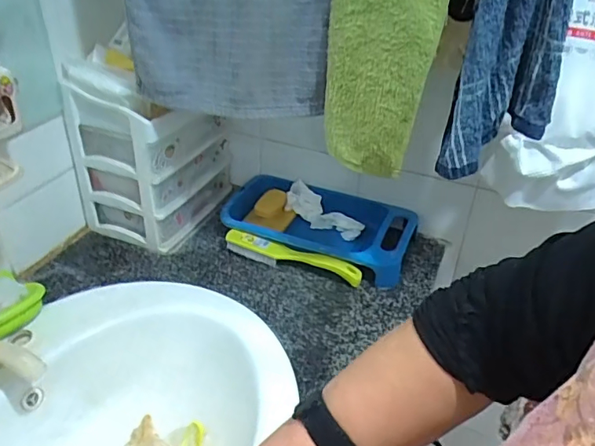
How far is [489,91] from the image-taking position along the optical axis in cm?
55.2

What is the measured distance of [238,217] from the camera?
2.944 ft

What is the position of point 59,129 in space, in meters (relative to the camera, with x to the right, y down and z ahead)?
(-0.383, -0.151, 0.828)

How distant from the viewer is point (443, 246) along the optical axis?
93.3cm

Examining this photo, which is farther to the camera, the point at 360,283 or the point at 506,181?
the point at 360,283

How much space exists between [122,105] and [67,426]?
45.2 centimetres

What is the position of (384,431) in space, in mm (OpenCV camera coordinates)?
(58, 139, 345)

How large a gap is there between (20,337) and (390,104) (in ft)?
1.890

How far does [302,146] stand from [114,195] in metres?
0.342

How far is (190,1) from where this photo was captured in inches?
25.71

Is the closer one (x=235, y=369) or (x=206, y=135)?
(x=235, y=369)

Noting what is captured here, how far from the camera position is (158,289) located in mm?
791

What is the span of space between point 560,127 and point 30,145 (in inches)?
31.07

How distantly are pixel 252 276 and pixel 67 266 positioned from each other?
1.001 ft

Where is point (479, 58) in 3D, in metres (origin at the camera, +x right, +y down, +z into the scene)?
(0.178, -0.161, 0.505)

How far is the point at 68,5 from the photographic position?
78.7cm

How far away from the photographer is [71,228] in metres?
0.920

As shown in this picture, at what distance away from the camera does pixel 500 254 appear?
928mm

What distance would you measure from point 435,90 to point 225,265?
17.18 inches

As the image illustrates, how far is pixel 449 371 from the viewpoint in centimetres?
33.3

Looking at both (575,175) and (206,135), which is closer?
(575,175)

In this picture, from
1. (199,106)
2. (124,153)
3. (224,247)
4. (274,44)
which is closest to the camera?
(274,44)

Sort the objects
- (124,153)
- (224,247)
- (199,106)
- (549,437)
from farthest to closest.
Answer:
(224,247), (124,153), (199,106), (549,437)
